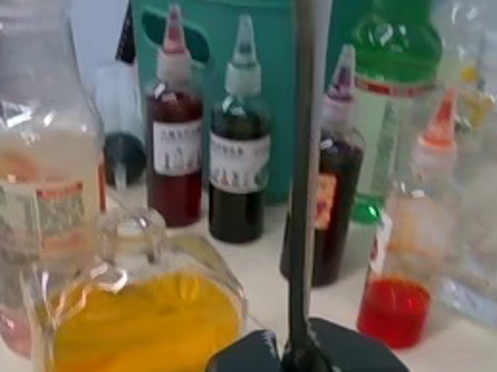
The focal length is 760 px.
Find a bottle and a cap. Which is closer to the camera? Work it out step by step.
Bottle: at (33, 125), depth ≈ 34.8 cm
Cap: at (242, 79), depth ≈ 46.5 cm
Depths: 34.8 < 46.5
Closer to the camera: bottle
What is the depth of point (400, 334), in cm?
42.9
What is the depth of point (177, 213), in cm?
52.6
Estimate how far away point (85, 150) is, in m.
0.364
